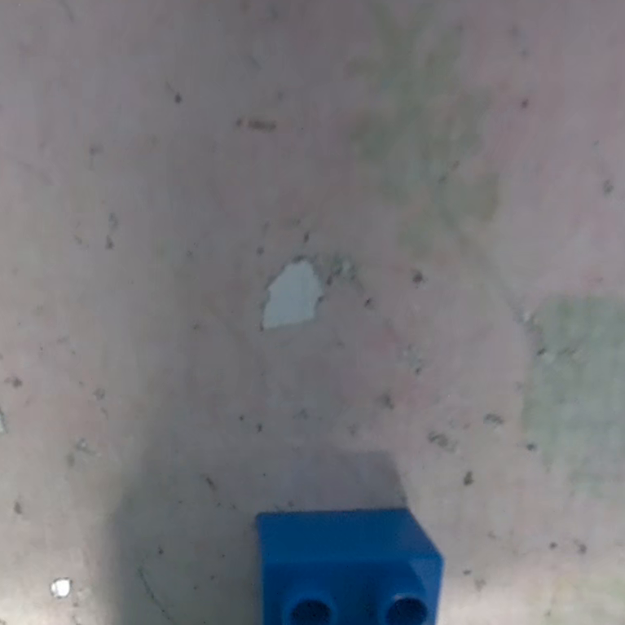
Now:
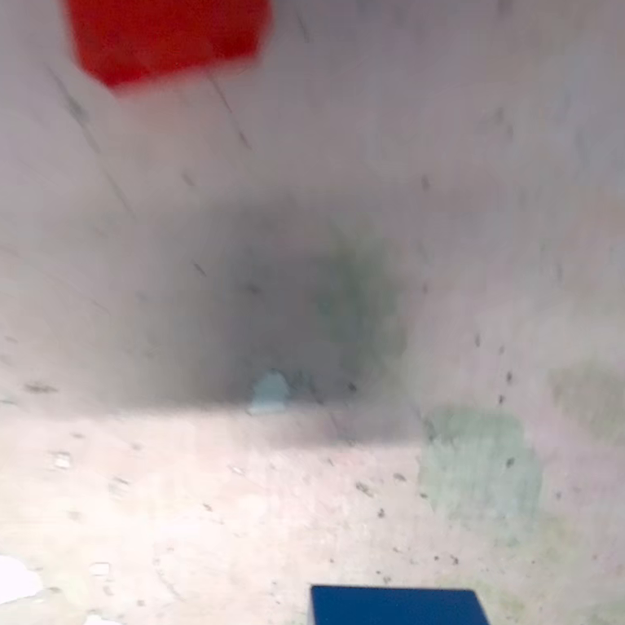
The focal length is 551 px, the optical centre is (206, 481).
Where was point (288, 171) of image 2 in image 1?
out of view
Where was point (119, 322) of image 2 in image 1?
[63, 194]
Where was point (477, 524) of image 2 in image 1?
[614, 487]
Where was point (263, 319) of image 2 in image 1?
[277, 174]
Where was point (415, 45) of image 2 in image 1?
out of view
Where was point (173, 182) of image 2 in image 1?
out of view
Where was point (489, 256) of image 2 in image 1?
[623, 40]
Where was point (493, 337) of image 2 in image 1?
out of view
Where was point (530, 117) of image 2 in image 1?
out of view
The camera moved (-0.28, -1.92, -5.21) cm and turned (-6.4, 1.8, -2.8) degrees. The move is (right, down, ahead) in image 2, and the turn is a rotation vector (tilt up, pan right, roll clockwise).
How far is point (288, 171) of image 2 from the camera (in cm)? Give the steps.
Same point in image 1: out of view, so can't triangulate
Depth ≈ 12.4 cm
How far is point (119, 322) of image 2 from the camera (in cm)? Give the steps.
Same point in image 1: (63, 194)
Lens distortion: small, but non-square pixels can throw off triangulation
Depth ≈ 13.9 cm
